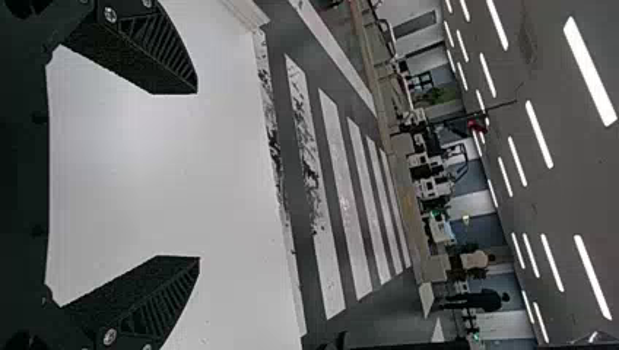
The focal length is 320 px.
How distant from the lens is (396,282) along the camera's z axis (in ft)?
14.816

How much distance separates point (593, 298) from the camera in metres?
5.057

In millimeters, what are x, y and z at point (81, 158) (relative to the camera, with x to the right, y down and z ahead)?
(-214, -14, 288)

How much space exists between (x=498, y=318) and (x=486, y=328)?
620 millimetres

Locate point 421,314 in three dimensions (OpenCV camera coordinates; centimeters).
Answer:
(191.6, 253.3, 566.7)

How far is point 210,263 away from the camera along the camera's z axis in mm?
396

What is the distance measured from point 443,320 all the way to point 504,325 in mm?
6366

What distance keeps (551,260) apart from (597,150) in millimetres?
4347

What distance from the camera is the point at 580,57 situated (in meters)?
3.371

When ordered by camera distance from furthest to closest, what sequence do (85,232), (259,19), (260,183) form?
(259,19), (260,183), (85,232)

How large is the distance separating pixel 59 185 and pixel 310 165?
8.196 ft

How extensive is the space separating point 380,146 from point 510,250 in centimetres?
996.2

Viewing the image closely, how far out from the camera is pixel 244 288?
441 millimetres

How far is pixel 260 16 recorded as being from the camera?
0.644 metres

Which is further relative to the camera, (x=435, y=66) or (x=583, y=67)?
(x=435, y=66)

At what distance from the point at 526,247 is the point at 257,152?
1098.2 cm

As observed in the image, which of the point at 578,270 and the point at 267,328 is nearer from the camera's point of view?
the point at 267,328

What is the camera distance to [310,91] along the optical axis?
3.251 meters

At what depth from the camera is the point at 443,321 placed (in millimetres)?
7971

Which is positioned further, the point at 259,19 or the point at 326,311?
the point at 326,311

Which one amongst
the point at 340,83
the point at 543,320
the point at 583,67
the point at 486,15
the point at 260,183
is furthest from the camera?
the point at 543,320

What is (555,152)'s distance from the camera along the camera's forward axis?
5.015 meters

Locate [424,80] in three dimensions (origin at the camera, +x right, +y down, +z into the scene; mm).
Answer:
(4843, -4106, 13973)
